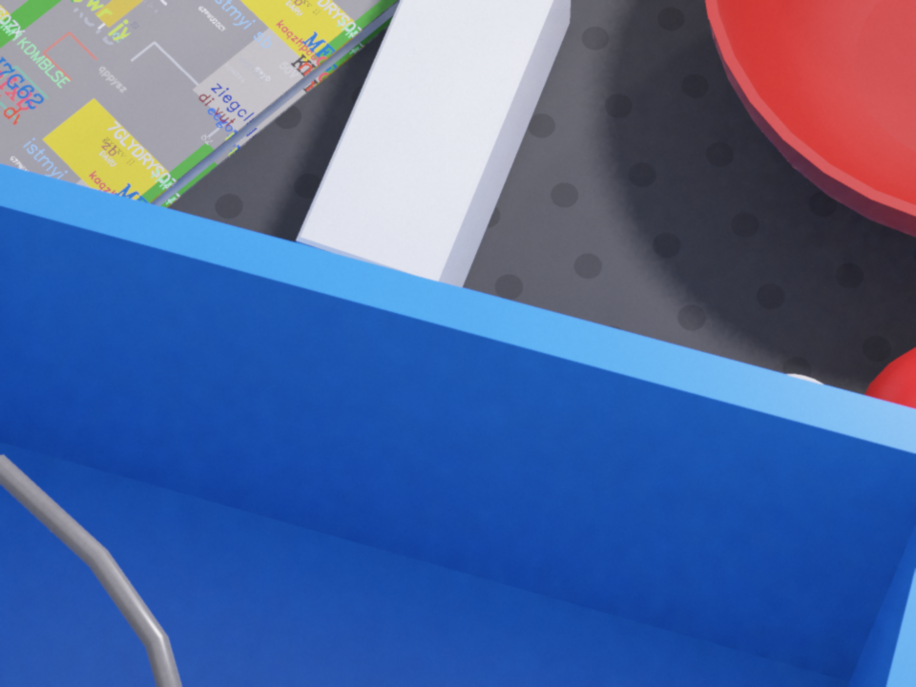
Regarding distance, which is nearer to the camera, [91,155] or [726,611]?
[726,611]

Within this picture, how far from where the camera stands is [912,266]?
776 mm

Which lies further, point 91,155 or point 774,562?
point 91,155

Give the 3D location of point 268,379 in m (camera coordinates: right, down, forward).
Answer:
(-0.045, 0.009, 0.648)

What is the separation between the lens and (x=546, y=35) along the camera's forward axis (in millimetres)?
774

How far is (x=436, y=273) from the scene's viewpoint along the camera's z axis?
732 mm

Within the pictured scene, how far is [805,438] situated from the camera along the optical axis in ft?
1.912

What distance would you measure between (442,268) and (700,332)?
3.27 inches

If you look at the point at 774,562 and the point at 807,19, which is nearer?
the point at 774,562

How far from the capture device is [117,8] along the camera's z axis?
80.2cm

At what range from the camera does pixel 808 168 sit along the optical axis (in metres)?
0.727

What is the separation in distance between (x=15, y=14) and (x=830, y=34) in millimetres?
240

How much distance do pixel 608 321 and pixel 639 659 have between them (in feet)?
0.331

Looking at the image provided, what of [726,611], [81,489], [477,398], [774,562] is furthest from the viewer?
[81,489]

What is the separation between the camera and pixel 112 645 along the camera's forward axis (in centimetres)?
73.3

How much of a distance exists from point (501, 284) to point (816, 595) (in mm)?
152

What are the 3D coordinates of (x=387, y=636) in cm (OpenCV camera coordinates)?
(-1.9, 7.9, 73.2)

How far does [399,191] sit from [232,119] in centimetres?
7.0

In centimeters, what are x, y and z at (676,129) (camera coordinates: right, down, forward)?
(6.4, -6.3, 79.5)

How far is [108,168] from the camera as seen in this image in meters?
0.781

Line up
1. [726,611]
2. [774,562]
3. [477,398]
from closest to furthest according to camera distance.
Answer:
[477,398], [774,562], [726,611]

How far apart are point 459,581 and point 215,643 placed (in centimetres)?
6.8

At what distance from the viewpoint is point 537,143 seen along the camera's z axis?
0.794m
